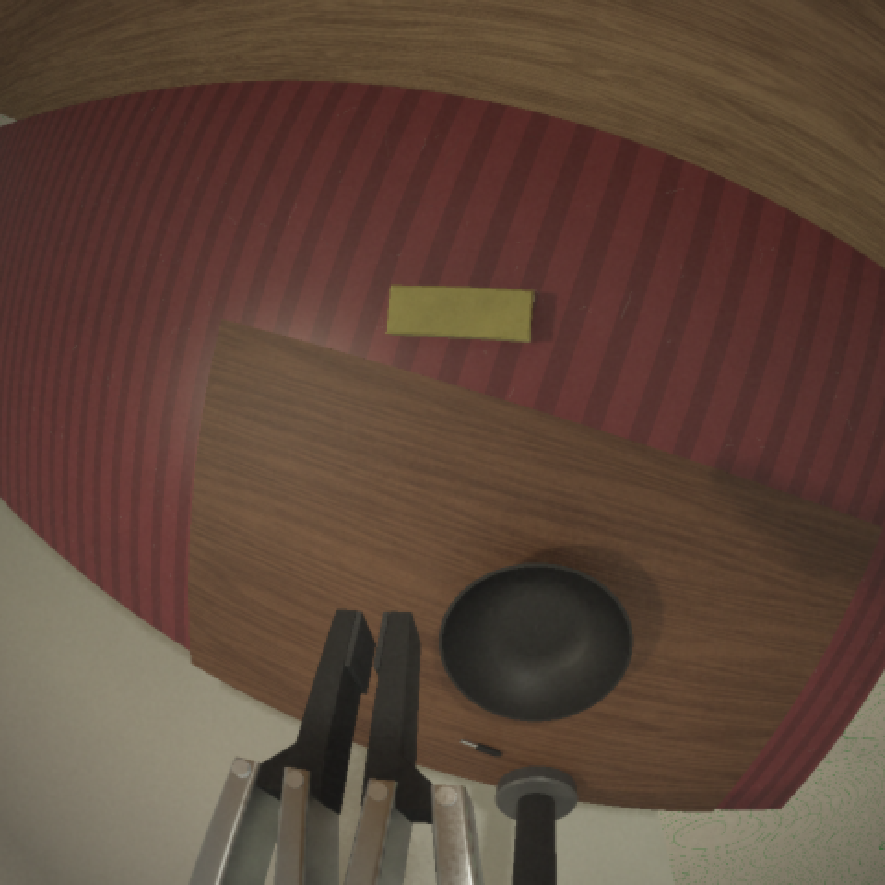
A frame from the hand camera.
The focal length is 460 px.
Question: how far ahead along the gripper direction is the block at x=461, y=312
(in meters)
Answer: about 0.24m

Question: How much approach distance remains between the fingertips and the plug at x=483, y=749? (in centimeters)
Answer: about 9cm

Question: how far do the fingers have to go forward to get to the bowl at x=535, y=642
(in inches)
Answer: about 6in

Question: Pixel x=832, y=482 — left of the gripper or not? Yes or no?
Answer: no

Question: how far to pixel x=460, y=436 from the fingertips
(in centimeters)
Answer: about 24cm

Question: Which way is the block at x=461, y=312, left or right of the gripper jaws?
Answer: right

